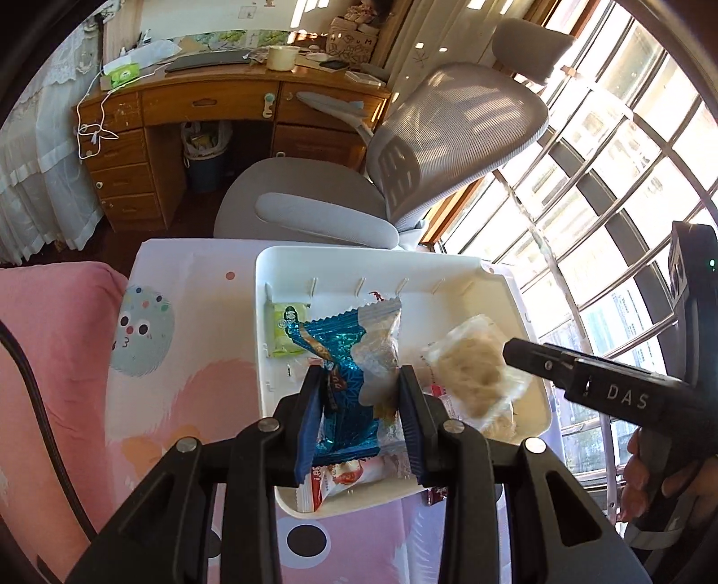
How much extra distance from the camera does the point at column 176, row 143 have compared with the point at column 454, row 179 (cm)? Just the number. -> 47.4
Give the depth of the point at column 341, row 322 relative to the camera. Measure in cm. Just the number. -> 11.9
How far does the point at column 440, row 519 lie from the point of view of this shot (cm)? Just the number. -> 24.3
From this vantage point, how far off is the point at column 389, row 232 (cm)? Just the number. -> 41.5
